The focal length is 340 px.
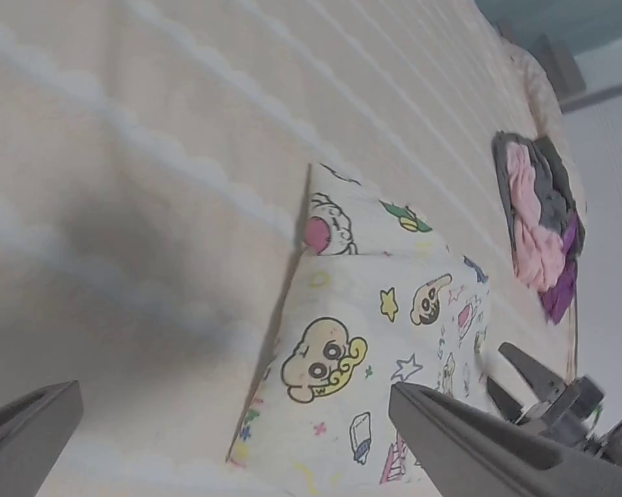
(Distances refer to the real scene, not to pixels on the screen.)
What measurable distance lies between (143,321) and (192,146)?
10.0cm

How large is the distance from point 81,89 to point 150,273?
0.102m

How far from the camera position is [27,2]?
0.112 metres

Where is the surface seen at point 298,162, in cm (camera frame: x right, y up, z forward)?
(-0.7, 6.0, 23.6)

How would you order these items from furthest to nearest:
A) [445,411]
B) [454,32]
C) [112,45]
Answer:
[454,32], [112,45], [445,411]

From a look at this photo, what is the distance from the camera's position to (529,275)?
0.586 metres

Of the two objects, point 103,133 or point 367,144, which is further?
point 367,144

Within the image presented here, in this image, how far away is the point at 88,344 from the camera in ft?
0.410

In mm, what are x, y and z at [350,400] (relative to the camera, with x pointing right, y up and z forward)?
(23, -80, 175)

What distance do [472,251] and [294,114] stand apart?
0.318 meters

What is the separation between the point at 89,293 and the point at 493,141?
0.716 meters

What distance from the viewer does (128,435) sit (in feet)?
0.429

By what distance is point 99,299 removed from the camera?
5.18 inches

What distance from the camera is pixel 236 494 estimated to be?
165 millimetres

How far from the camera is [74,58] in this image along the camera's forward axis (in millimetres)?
131

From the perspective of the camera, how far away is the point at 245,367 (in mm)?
182

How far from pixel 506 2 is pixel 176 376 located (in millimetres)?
1852

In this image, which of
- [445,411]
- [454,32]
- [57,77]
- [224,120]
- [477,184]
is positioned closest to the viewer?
[445,411]

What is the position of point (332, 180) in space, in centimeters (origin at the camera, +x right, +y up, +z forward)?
(1.5, 4.5, 22.8)

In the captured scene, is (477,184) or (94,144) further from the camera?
(477,184)

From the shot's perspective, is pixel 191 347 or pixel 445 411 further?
pixel 191 347

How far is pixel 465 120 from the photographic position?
0.522m

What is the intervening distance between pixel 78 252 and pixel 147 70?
111mm
